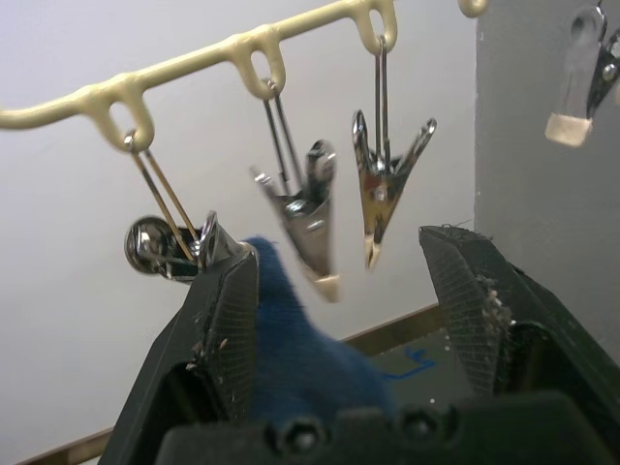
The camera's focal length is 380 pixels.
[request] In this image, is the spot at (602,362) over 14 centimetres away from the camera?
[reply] No
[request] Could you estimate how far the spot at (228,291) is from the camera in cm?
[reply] About 7.9 centimetres
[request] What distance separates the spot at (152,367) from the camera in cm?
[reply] About 6.4 centimetres
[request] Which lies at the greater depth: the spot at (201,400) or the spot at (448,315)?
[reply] The spot at (448,315)
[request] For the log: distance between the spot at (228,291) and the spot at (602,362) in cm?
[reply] About 6.8 centimetres
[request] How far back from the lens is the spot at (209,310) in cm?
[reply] About 7.3 centimetres
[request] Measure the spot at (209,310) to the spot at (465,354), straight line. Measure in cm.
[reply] About 5.3 centimetres
